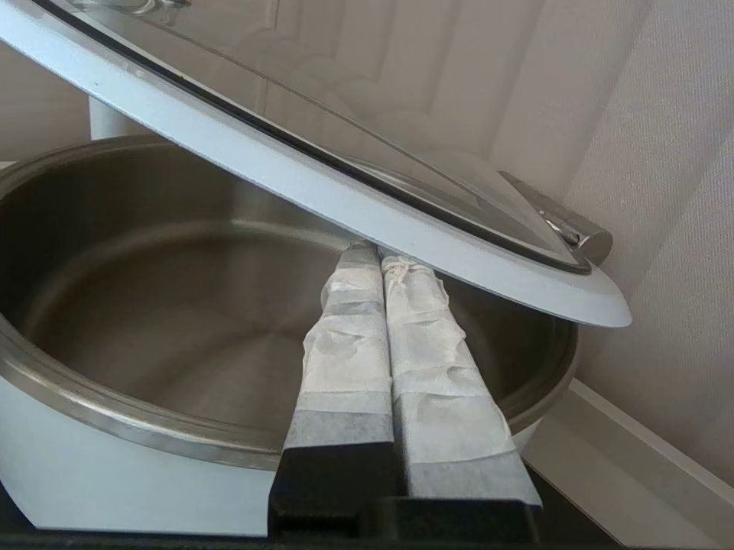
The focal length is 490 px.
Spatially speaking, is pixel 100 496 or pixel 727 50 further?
pixel 727 50

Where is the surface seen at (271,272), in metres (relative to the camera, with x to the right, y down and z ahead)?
(-0.078, -0.002, 0.396)

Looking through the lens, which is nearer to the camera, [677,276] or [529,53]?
[677,276]

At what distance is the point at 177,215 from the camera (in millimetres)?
389

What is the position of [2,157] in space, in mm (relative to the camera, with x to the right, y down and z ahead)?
(-385, -124, 495)

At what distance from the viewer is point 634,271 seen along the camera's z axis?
1.142 ft

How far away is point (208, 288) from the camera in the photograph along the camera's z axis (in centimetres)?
37.3

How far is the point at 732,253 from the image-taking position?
0.307 meters

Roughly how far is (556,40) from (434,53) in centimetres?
12.3

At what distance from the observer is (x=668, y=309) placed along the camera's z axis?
13.19 inches

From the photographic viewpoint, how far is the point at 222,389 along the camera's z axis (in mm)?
301

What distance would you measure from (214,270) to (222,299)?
0.096 ft

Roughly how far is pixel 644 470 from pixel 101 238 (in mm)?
406

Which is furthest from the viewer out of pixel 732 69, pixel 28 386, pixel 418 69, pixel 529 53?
pixel 418 69

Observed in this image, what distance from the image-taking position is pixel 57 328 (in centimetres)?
29.7

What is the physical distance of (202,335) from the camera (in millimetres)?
338

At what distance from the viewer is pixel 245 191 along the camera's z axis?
40.0cm

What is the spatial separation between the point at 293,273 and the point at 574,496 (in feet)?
0.822

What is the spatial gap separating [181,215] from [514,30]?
30.7 cm

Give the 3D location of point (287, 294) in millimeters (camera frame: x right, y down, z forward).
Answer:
(-63, 16, 385)

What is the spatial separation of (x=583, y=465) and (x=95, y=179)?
1.262 ft

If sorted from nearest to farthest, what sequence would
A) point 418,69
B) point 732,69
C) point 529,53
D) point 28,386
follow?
1. point 28,386
2. point 732,69
3. point 529,53
4. point 418,69

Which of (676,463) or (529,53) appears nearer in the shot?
(676,463)
